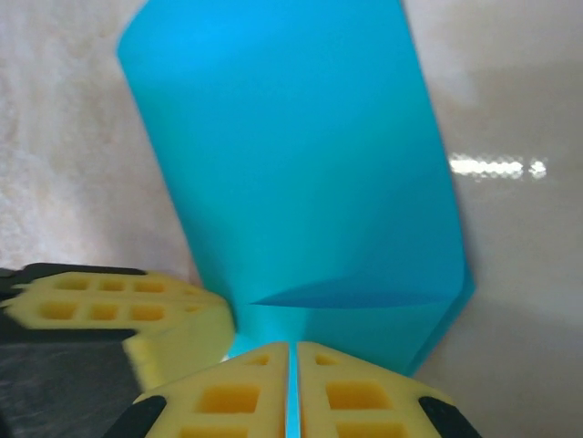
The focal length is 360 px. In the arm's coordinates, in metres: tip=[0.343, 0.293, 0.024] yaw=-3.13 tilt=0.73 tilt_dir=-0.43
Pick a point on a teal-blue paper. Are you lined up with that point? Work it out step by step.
Teal-blue paper: at (286, 111)
Going straight down, the gripper lands at: (321, 339)
Error right in the image ≈ -0.009 m
Error up in the image ≈ 0.064 m
Image right, in the arm's axes = (cos(yaw), sin(yaw)) = (cos(-3.13), sin(-3.13)) = (-1.000, -0.012)
Image up, in the arm's axes = (-sin(yaw), cos(yaw)) = (0.012, -1.000)
Move = error right × image right + error up × image up = -0.009 × (-1.000, -0.012) + 0.064 × (0.012, -1.000) = (0.010, -0.064) m
Target = tip + move = (0.343, 0.293) + (0.010, -0.064) = (0.353, 0.229) m
Length of the move = √(0.010² + (-0.064)²) = 0.065 m
Lined up (within 0.02 m)? 0.065 ≥ 0.02, so no
